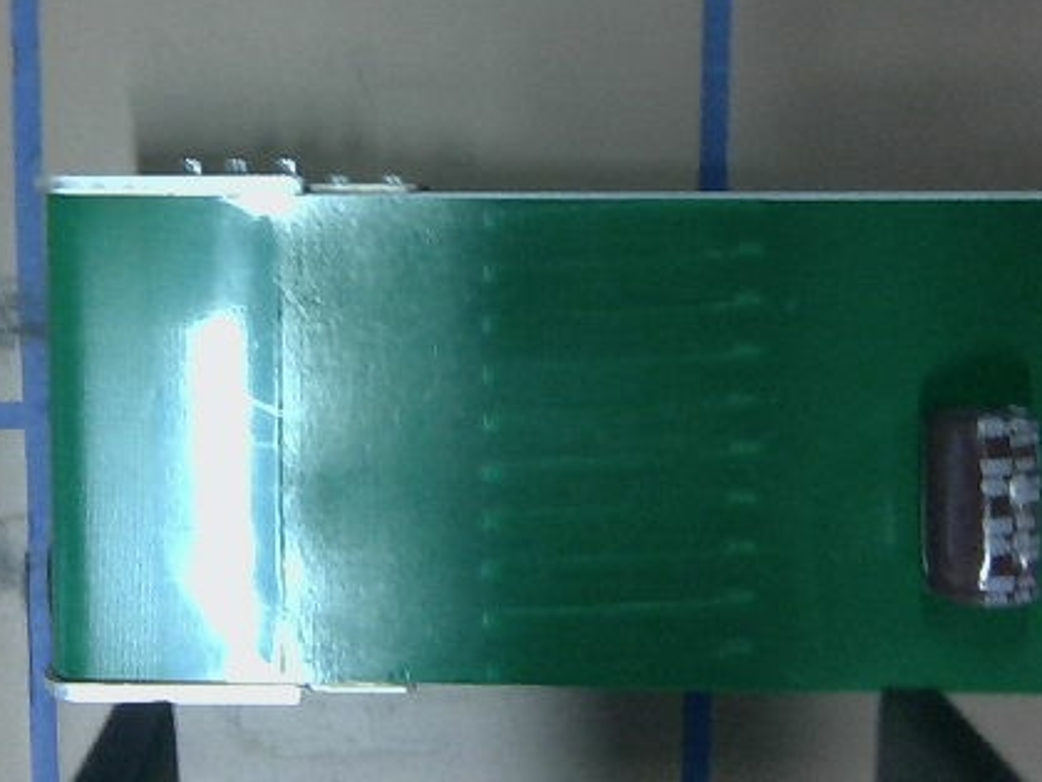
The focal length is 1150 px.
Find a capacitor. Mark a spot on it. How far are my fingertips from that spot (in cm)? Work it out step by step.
Where the fingertips would meet: at (517, 721), depth: about 16.0 cm
Capacitor: at (981, 453), depth: about 33.0 cm
Ahead = object depth - fingertip depth = 33.0 - 16.0 = 17.0 cm
Right of the fingertips: about 14.6 cm
Down from the fingertips: about -1.5 cm
Total distance = sqrt(ahead^2 + right^2 + down^2) = sqrt(17.0^2 + 14.6^2 + (-1.5)^2) = 22.5 cm
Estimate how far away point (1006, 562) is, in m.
0.330
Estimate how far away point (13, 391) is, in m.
0.419
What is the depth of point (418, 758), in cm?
42.5
